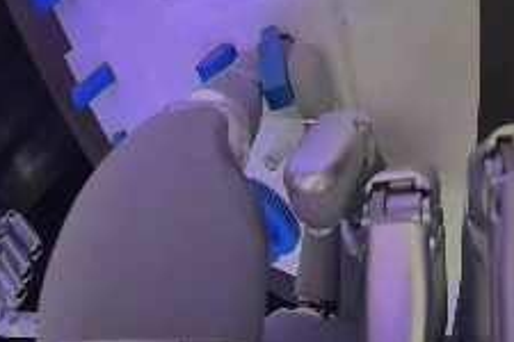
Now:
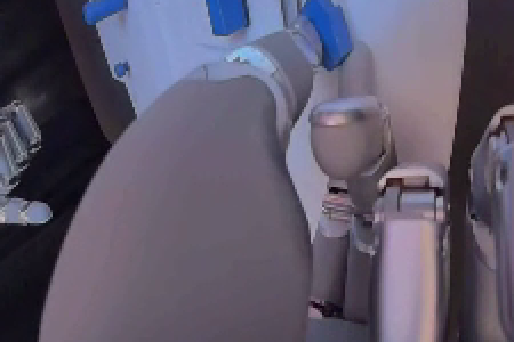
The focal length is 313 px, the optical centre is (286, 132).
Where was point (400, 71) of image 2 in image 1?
[415, 112]
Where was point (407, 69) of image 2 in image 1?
[422, 109]
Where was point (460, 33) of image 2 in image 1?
[473, 67]
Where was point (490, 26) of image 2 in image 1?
[502, 55]
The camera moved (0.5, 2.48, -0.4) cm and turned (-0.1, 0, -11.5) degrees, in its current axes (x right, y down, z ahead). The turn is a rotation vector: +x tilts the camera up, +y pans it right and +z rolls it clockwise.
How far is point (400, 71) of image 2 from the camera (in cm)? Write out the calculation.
Match in image 1: (415, 112)
Lens distortion: too large to triangulate
Estimated depth ≈ 12.7 cm
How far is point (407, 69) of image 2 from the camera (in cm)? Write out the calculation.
Match in image 1: (422, 109)
Lens distortion: too large to triangulate
Estimated depth ≈ 12.5 cm
